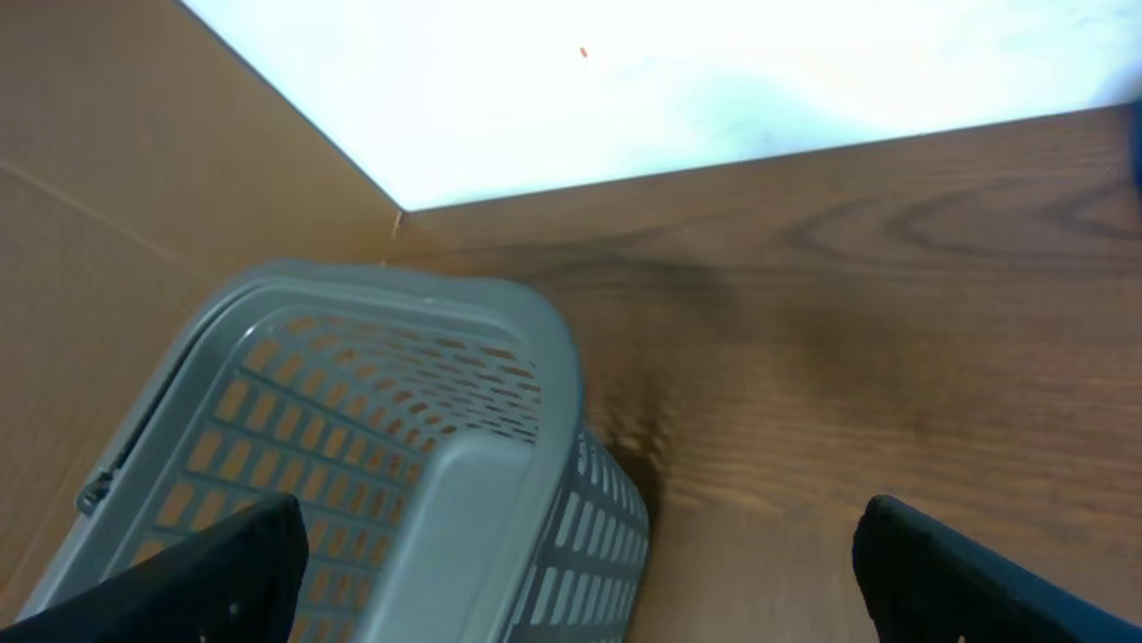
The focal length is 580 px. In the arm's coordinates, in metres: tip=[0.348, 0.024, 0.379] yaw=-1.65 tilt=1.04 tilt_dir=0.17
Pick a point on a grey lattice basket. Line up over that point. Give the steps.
Grey lattice basket: at (466, 311)
Where the gripper would land: (784, 633)
Offset right in the image ≈ -0.104 m
Offset up in the image ≈ 0.131 m
Image right, in the arm's axes = (cos(yaw), sin(yaw)) = (cos(-1.65), sin(-1.65)) = (-0.079, -0.997)
Image up, in the arm's axes = (-sin(yaw), cos(yaw)) = (0.997, -0.079)
Move = offset right × image right + offset up × image up = -0.104 × (-0.079, -0.997) + 0.131 × (0.997, -0.079) = (0.139, 0.093) m
Target = tip + move = (0.348, 0.024) + (0.139, 0.093) = (0.487, 0.117) m
Distance to move = √(0.139² + 0.093²) = 0.167 m
Lined up already (within 0.02 m)? 0.167 ≥ 0.02, so no
